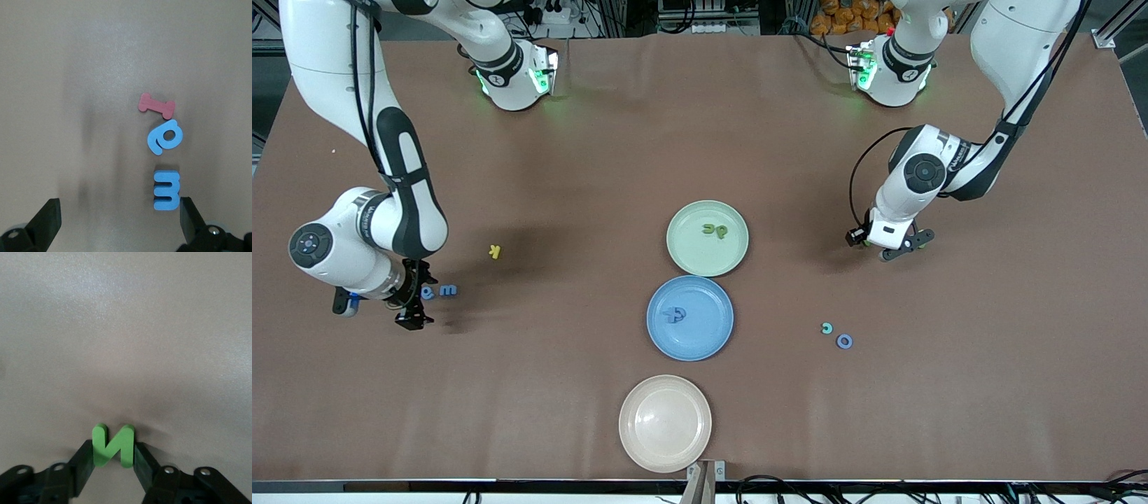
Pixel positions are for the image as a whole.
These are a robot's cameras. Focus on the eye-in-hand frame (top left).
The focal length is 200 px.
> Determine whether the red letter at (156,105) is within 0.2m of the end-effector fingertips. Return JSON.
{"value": true}
